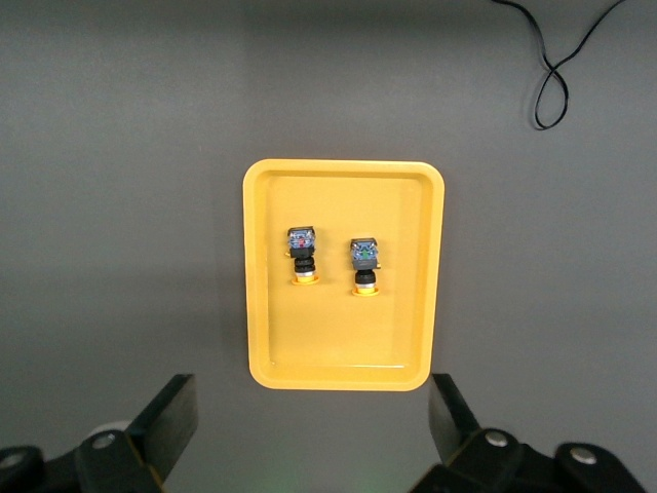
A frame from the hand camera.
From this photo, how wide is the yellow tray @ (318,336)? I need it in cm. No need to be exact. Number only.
26
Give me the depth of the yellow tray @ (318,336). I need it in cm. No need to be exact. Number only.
59
